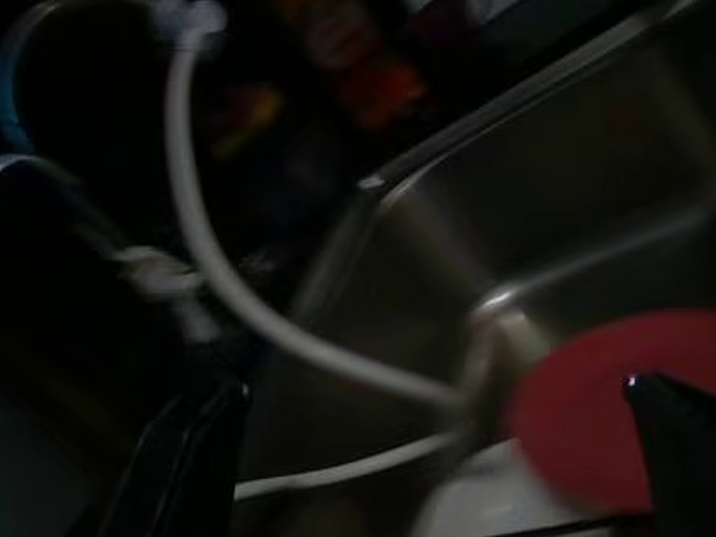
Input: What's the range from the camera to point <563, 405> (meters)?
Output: 0.529 meters
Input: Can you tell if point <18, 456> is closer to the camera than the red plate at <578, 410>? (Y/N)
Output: Y
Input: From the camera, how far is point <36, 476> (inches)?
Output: 15.3 inches
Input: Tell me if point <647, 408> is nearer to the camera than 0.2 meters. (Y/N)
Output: Y
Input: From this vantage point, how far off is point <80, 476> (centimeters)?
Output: 41.2 centimeters
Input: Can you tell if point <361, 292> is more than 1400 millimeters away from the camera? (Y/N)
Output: N
